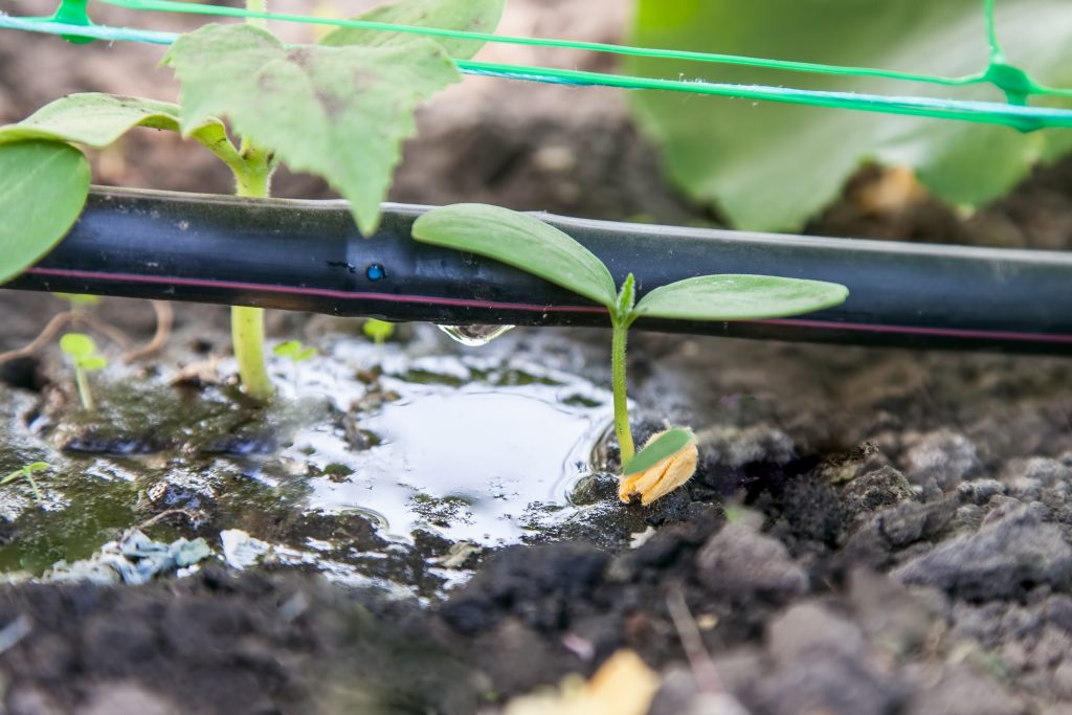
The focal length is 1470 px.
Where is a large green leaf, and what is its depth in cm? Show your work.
Position in the image: (312, 102)
Opposite edges: (164, 61), (412, 128)
Span in the image = sqrt((412 - 164)^2 + (128 - 61)^2) = 257 px
Actual span ≈ 3.5 cm
Depth = focal length * actual span / span in the image = 1470 * 3.5 / 257 = 20.0 cm
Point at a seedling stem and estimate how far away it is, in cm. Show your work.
Position in the image: (250, 315)
Opposite edges: (250, 396), (253, 0)
Span in the image = sqrt((253 - 250)^2 + (396 - 0)^2) = 396 px
Actual span ≈ 6.7 cm
Depth = focal length * actual span / span in the image = 1470 * 6.7 / 396 = 24.9 cm
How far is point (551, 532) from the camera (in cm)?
22.3
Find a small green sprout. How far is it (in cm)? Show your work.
Position in the image: (622, 310)
Opposite edges: (432, 210), (828, 307)
Span in the image = sqrt((828 - 432)^2 + (307 - 210)^2) = 408 px
Actual span ≈ 5.9 cm
Depth = focal length * actual span / span in the image = 1470 * 5.9 / 408 = 21.3 cm
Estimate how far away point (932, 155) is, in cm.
30.6
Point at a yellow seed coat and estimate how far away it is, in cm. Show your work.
Position in the image: (661, 475)
Opposite edges: (619, 497), (699, 452)
Span in the image = sqrt((699 - 619)^2 + (497 - 452)^2) = 92 px
Actual span ≈ 1.4 cm
Depth = focal length * actual span / span in the image = 1470 * 1.4 / 92 = 22.4 cm
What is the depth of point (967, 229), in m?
0.329
